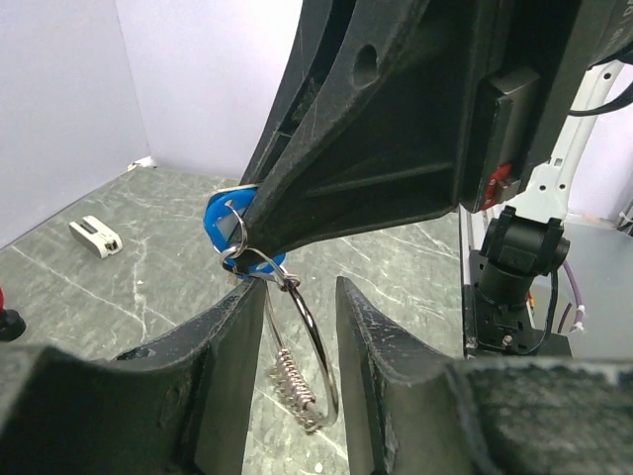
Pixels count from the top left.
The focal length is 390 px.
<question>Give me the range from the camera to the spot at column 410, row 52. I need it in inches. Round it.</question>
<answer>That's 3 inches.</answer>
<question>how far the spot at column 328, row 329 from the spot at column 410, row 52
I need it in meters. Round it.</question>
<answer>About 0.43 meters apart.</answer>
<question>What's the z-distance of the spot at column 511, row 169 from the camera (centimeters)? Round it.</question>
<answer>It's roughly 12 centimeters from the lens.</answer>
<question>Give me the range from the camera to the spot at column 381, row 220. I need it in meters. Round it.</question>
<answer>Maybe 0.13 meters.</answer>
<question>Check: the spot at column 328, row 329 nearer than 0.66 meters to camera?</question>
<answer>Yes</answer>
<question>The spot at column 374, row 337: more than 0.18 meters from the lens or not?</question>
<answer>No</answer>
